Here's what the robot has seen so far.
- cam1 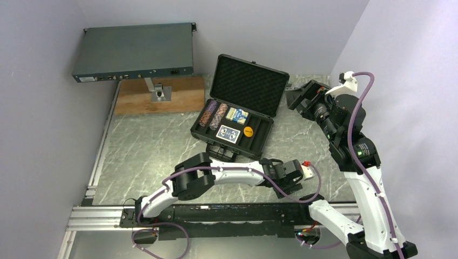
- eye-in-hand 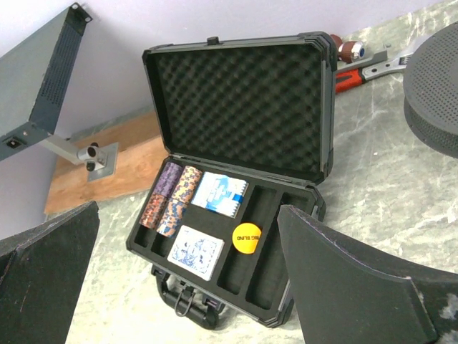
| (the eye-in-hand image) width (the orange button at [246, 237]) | 0.041 m |
